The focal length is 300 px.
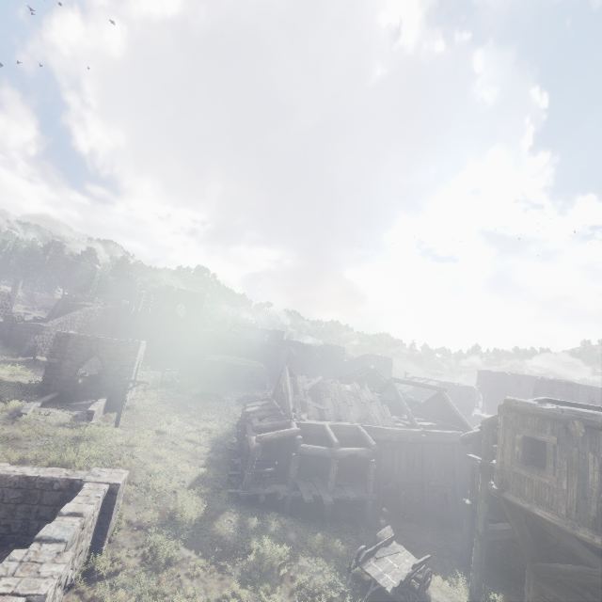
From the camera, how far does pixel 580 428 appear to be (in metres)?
8.64

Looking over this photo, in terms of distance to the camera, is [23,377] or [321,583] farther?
[23,377]

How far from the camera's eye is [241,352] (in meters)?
49.3

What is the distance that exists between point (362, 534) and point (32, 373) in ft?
103

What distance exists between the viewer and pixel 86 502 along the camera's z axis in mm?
9508

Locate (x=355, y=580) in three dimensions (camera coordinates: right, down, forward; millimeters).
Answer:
(2134, 11040, 11875)

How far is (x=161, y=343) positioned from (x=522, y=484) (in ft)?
148

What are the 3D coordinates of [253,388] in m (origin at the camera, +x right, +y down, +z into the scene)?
(-6.30, 11.54, 39.94)

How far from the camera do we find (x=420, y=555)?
15.3 m

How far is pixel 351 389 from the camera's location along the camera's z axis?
77.7 feet

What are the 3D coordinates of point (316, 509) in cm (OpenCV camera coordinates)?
(89, 1191, 1720)

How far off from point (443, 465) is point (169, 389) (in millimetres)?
27650

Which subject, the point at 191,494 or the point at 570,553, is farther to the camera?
the point at 191,494

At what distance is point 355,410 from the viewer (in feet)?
71.0

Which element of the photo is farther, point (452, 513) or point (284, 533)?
point (452, 513)

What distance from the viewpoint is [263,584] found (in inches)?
432

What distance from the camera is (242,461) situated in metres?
19.6

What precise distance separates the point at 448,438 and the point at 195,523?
55.1 feet

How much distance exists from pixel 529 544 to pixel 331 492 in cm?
897

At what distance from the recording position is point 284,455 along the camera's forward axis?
18344 millimetres

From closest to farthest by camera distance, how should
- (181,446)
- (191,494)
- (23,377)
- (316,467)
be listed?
1. (191,494)
2. (316,467)
3. (181,446)
4. (23,377)

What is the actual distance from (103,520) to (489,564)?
19081 millimetres

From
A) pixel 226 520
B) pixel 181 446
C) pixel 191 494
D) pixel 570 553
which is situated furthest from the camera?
pixel 181 446
